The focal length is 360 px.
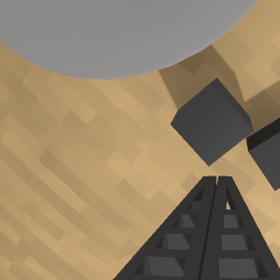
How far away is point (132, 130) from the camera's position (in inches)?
9.24

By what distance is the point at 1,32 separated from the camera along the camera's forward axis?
21.6 cm

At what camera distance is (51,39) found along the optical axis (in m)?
0.214

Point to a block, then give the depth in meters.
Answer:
(212, 122), 0.189 meters

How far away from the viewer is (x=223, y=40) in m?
0.204
